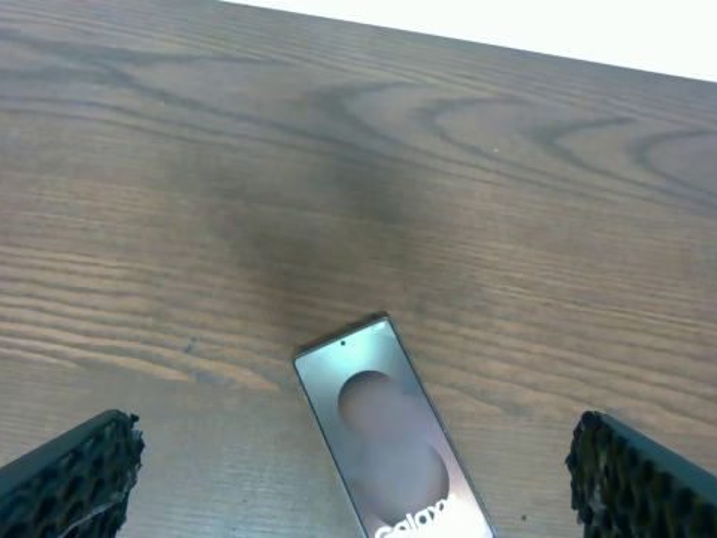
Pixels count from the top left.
range the phone at [386, 441] to the spot at pixel [649, 196]: 322 mm
the phone at [386, 441] depth value: 327 mm
real distance the spot at pixel [435, 256] to the spot at pixel [453, 85]: 177 mm
deeper of the spot at pixel [649, 196] and the spot at pixel [61, 372]: The spot at pixel [649, 196]
distance camera to the spot at pixel [413, 369]: 345 mm
the spot at pixel [453, 85] z-depth: 456 mm
farthest of the spot at pixel [256, 262] and the spot at pixel [705, 196]: The spot at pixel [705, 196]
